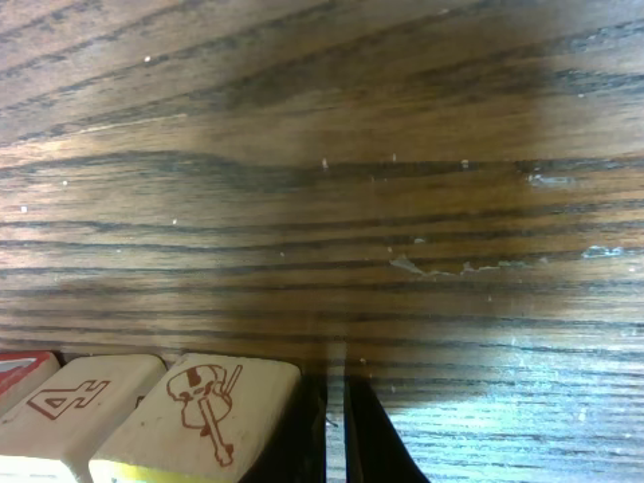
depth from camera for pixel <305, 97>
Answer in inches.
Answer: 2.9 inches.
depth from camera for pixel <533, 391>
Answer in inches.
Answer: 3.3 inches.
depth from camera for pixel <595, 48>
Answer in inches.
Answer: 2.4 inches.
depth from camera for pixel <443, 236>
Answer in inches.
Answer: 3.0 inches.
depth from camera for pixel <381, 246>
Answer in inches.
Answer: 3.2 inches.
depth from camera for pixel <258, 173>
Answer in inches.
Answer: 3.2 inches.
